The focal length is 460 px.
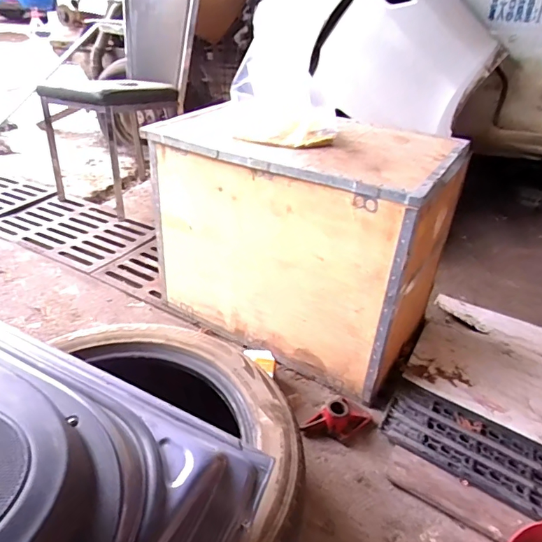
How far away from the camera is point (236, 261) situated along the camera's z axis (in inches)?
44.40

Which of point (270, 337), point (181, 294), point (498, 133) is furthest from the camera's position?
point (498, 133)

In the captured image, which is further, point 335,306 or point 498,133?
point 498,133

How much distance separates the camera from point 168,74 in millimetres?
1859

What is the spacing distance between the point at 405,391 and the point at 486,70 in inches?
40.25

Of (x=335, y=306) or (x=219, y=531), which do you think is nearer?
(x=219, y=531)

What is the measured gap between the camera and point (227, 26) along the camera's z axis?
213.9 cm

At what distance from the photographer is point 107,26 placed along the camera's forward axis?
2.272 meters

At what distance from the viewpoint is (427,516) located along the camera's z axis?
2.822 feet

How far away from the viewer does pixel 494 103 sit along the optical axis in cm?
163.3

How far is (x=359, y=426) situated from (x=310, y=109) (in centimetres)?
71.1

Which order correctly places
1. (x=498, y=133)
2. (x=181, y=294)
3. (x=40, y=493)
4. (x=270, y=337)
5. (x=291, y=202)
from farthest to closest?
(x=498, y=133)
(x=181, y=294)
(x=270, y=337)
(x=291, y=202)
(x=40, y=493)

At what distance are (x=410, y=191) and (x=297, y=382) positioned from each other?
0.575 meters

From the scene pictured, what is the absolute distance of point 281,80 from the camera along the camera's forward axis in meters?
1.811

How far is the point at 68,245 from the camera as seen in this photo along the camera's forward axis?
65.96 inches

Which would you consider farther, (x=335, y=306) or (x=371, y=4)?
(x=371, y=4)

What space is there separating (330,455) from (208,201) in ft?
2.084

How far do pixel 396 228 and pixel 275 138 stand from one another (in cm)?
35.9

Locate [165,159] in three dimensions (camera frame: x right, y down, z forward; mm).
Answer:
(-257, -271, 1108)

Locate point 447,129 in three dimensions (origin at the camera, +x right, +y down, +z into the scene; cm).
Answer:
(60.6, -48.5, 157.4)

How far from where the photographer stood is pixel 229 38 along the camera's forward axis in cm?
217.5

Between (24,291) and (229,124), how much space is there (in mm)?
823

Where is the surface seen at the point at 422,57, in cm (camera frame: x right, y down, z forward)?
(49.1, -69.3, 148.8)
